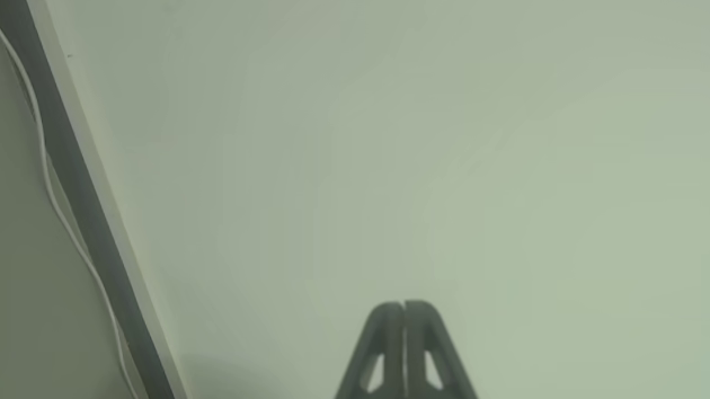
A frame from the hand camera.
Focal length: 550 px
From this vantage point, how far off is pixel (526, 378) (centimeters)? That's 83.2 centimeters.
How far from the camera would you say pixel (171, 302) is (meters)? Looks like 0.884 meters.
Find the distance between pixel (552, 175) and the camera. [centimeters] 70.8 centimeters from the camera.
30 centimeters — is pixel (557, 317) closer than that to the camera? No
